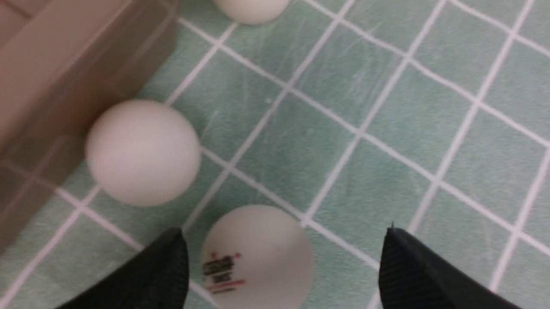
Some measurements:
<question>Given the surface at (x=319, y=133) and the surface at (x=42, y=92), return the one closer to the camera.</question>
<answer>the surface at (x=42, y=92)</answer>
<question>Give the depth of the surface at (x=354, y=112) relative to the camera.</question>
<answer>18.0 cm</answer>
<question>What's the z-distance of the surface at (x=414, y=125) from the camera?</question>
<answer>18.0 cm</answer>
